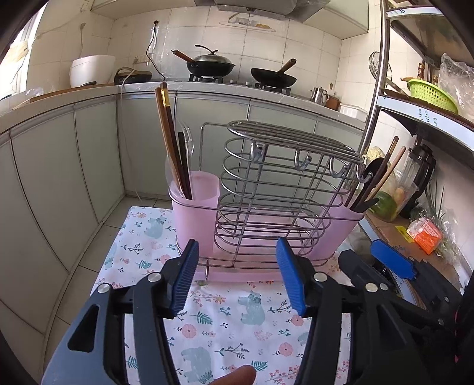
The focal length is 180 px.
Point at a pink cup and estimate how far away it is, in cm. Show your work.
Pixel: (195, 222)
Edge pixels: (173, 210), (216, 215)
Span in pixels = sqrt((216 - 173)^2 + (215 - 210)^2) = 43 px
Real span ≈ 5.1 cm
Distance = focal length * real span / span in pixels = 180 * 5.1 / 43 = 21.3 cm
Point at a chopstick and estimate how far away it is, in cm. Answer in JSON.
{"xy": [374, 190], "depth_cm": 21.2}
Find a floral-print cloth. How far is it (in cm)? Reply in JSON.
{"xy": [227, 325], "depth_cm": 21.6}
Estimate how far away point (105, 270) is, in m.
0.234
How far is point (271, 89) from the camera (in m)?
1.064
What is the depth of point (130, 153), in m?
0.978
